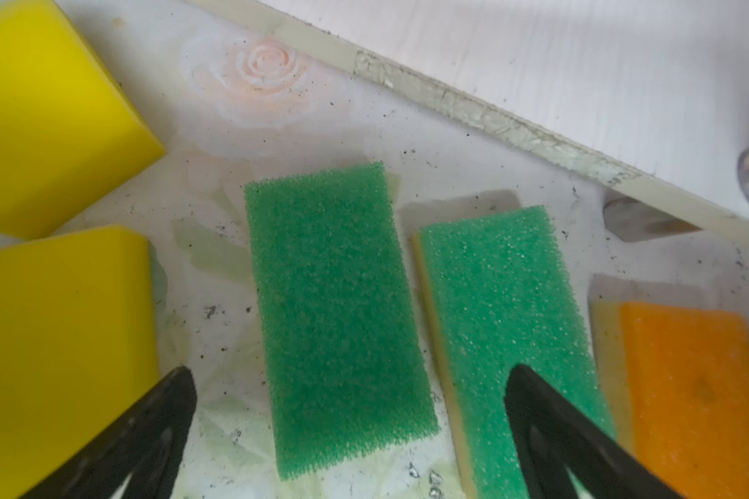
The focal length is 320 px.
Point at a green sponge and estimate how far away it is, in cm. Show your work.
Pixel: (349, 389)
Endpoints: (263, 332), (411, 301)
Size in the image = sqrt((411 - 263)**2 + (332 - 301)**2) = 151 px
True size ~ 6.4 cm
Depth = focal length * true size / size in the image = 320 * 6.4 / 151 = 13.6 cm
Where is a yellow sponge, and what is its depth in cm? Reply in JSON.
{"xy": [32, 348], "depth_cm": 11.8}
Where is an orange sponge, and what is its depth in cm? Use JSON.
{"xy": [680, 377], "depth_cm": 14.9}
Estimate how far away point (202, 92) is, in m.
0.18
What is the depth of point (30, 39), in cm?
14.3
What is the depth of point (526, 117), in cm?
12.2
